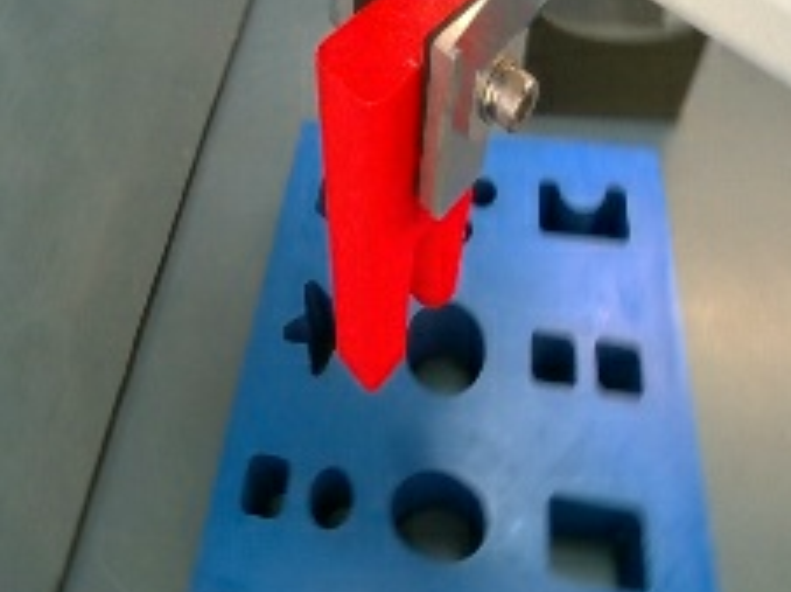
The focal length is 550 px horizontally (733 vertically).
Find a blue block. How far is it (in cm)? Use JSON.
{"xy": [498, 558], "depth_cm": 24.4}
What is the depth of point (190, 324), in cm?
37.0
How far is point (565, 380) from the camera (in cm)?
29.8
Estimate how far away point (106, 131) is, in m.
0.38
